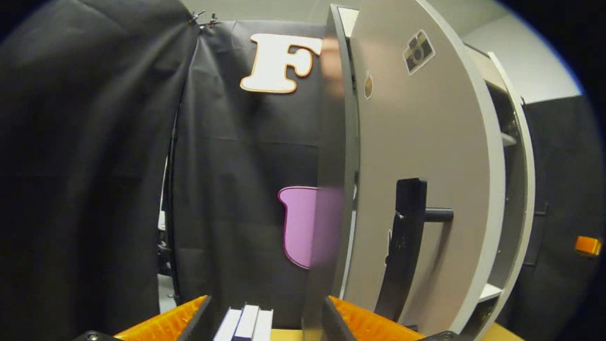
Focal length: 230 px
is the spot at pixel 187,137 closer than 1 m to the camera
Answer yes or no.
yes
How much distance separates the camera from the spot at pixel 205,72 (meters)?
0.648 m
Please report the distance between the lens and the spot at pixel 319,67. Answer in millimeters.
696 mm
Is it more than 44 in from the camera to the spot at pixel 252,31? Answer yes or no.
no
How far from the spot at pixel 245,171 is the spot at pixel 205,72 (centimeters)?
41.5 cm
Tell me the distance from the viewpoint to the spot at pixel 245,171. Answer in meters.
0.648 m
